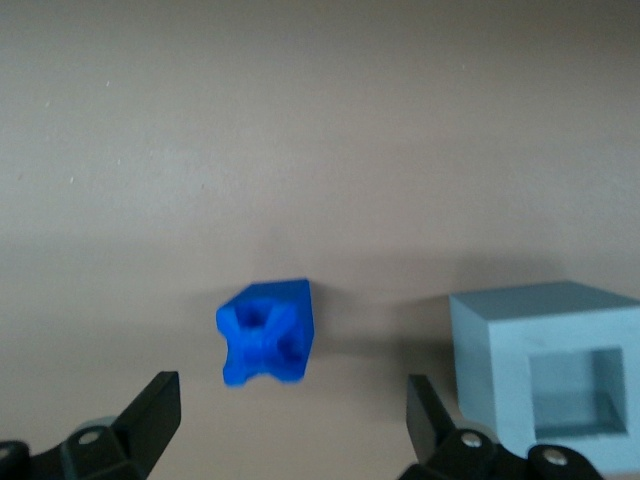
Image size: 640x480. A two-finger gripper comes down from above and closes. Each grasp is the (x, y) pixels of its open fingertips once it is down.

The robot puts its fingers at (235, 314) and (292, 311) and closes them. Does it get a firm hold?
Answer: No

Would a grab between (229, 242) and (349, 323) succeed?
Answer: No

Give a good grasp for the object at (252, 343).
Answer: [[213, 339], [322, 329]]

